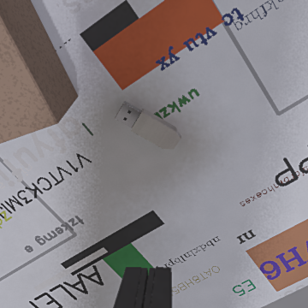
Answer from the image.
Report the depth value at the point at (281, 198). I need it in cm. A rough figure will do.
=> 27 cm
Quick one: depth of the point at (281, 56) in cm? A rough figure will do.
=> 23 cm
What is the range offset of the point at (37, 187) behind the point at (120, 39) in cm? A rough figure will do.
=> 5 cm
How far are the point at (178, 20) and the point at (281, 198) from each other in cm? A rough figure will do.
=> 14 cm
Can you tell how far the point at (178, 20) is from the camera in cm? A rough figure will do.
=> 22 cm
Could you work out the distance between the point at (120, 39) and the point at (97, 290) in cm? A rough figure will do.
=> 20 cm
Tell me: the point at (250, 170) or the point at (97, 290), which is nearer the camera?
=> the point at (250, 170)
